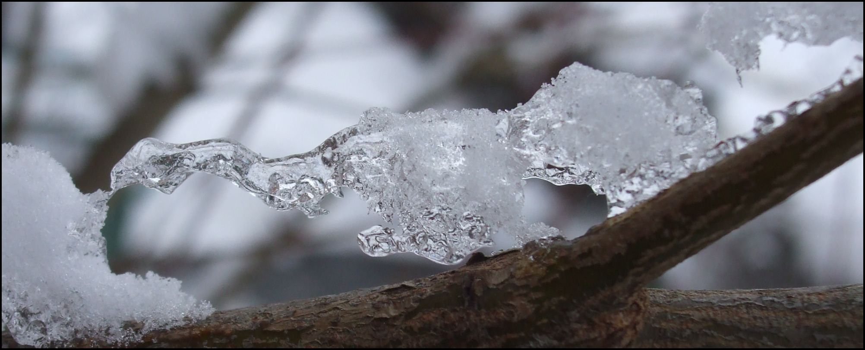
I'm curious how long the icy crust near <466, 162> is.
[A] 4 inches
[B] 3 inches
[A]
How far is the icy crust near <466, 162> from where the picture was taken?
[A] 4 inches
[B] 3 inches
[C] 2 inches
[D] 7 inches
[A]
